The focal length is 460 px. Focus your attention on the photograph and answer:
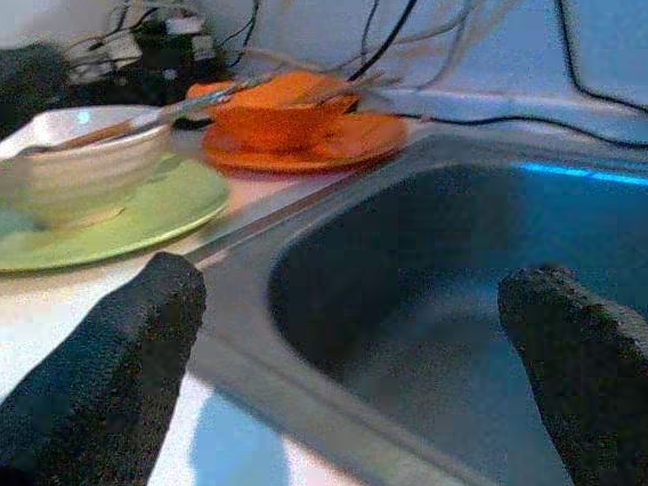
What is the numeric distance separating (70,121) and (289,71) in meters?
0.38

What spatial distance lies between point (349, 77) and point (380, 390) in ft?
1.33

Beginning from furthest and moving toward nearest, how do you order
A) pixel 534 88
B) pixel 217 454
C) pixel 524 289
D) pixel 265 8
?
pixel 265 8 > pixel 534 88 > pixel 217 454 > pixel 524 289

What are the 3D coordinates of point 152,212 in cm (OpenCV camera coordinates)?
(-13.2, -2.3, 35.1)

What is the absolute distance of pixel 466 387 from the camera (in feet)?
1.36

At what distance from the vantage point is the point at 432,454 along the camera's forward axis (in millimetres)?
158

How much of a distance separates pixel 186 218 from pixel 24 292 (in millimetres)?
109

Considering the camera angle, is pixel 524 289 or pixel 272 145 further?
pixel 272 145

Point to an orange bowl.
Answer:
[285,119]

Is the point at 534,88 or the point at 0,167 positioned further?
the point at 534,88

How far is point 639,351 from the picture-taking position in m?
0.07

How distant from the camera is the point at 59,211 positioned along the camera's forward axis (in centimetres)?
30.3

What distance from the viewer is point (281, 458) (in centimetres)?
16.1

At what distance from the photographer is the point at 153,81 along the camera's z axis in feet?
2.28

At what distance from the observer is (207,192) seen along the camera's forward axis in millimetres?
380

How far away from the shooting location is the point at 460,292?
491 mm

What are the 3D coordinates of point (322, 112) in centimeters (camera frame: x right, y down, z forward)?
(-0.2, -12.6, 44.0)

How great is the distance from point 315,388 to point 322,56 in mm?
549
